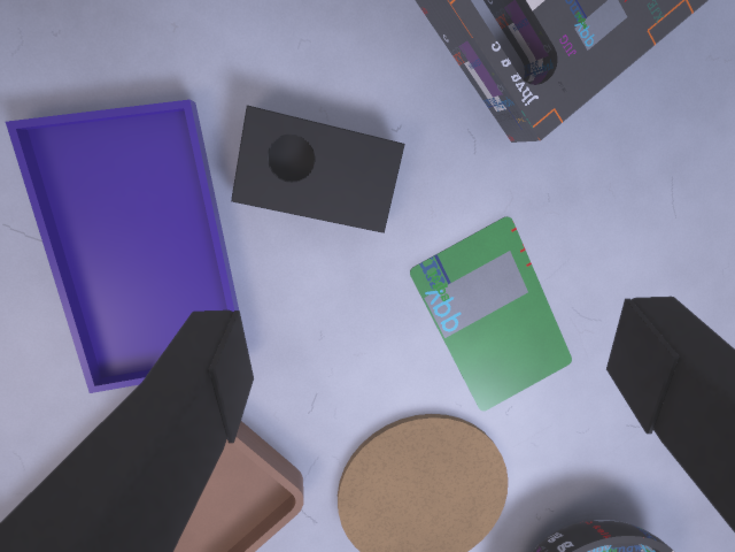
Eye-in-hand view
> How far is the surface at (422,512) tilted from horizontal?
0 deg
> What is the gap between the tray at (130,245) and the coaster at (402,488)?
0.072 m
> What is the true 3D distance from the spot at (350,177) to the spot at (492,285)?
0.088 m
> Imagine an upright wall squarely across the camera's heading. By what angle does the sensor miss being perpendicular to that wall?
16 deg
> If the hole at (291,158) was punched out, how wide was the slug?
0.018 m
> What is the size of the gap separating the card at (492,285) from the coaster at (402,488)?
0.008 m
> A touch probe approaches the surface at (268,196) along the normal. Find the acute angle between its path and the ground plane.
90 deg
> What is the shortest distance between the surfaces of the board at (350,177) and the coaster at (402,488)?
0.097 m
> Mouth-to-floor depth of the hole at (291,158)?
0.009 m
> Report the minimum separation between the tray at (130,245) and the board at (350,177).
0.008 m
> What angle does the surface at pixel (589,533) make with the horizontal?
79 deg
